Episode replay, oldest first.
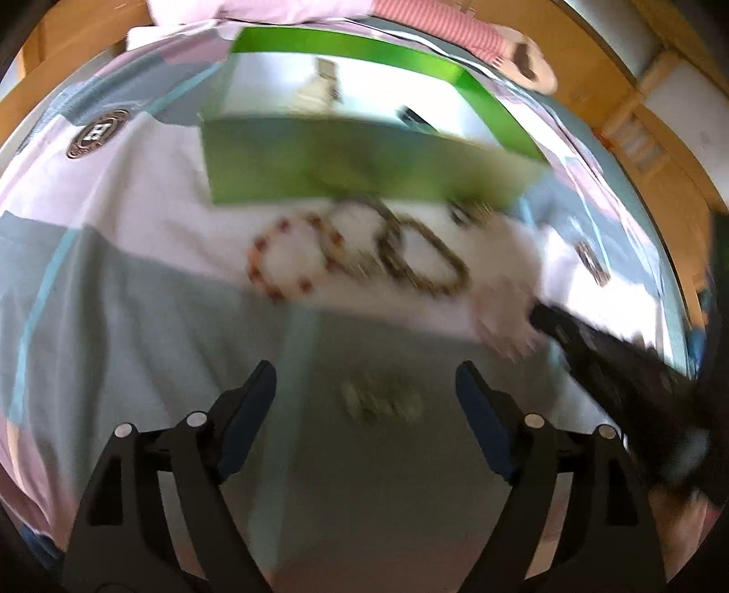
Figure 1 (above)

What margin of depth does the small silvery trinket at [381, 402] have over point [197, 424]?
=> 0.081 m
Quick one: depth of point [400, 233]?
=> 0.197 m
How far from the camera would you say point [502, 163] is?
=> 0.184 m
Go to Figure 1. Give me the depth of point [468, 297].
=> 0.194 m
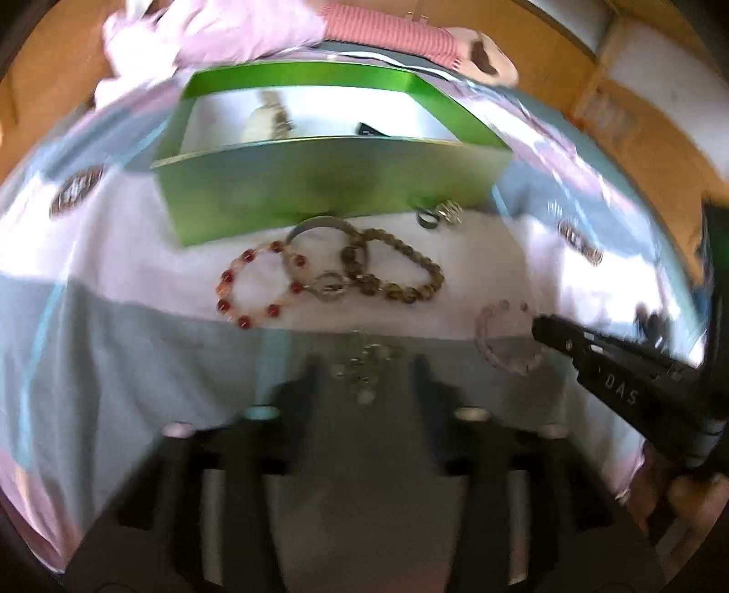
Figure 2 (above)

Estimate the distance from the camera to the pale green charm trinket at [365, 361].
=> 0.156 m
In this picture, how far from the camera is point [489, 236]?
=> 0.241 m
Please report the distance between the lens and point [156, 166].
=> 0.107 m
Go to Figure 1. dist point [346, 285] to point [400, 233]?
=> 0.059 m
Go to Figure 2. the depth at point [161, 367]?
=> 0.123 m
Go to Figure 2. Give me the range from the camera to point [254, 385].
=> 0.135 m
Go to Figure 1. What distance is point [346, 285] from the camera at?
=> 0.169 m
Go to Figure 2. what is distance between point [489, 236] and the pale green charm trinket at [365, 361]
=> 0.170 m
